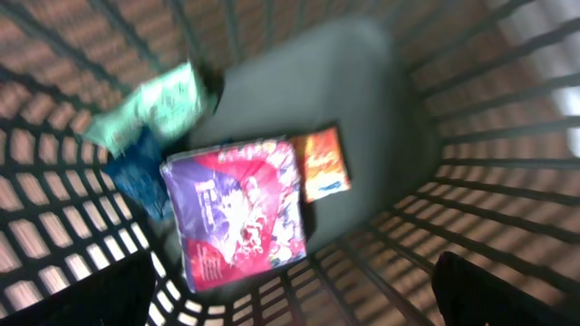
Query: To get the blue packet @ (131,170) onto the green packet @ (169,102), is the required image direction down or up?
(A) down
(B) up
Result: B
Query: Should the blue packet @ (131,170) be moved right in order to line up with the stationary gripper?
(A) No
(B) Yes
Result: B
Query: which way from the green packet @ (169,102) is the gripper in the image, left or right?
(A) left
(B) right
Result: B
